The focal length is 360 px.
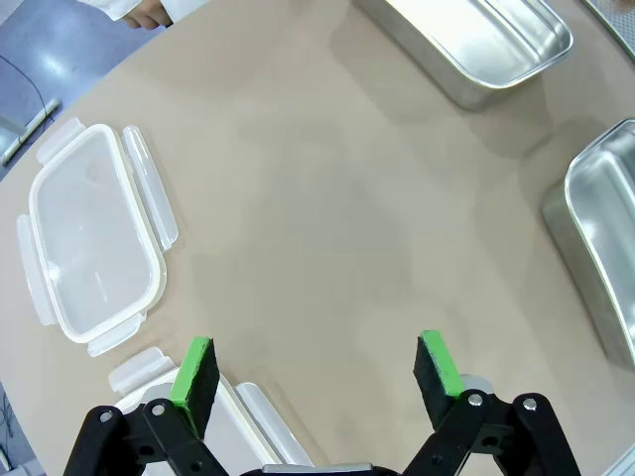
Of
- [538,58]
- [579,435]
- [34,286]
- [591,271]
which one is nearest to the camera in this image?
[591,271]

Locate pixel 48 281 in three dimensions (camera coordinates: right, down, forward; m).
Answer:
(-0.255, 0.036, 0.273)

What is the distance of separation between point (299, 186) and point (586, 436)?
0.32 metres

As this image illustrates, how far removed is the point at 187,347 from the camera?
25.7 cm

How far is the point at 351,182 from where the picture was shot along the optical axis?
258 mm

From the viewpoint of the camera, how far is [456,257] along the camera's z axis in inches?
9.60

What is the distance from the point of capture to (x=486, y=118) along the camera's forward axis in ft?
0.83

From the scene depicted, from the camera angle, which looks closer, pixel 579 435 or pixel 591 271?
pixel 591 271

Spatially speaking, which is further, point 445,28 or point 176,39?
point 176,39

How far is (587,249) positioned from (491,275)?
0.07 metres

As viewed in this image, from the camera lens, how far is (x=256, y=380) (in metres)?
0.25

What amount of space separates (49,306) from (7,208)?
14.3 cm

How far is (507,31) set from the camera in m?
0.25

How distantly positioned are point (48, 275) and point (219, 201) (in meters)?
0.19

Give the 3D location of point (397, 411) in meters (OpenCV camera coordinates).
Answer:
(0.058, 0.120, 0.235)

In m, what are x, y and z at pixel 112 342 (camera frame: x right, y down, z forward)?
(-0.168, 0.082, 0.255)

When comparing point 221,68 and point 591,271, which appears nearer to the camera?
point 591,271

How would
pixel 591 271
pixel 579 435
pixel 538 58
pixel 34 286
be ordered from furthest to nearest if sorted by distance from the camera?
1. pixel 34 286
2. pixel 538 58
3. pixel 579 435
4. pixel 591 271

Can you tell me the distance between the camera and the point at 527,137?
0.25 m

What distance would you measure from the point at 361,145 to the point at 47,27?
246.8 cm

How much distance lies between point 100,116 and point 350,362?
12.52 inches

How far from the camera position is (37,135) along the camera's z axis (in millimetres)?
1353

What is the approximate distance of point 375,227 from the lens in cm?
25.3
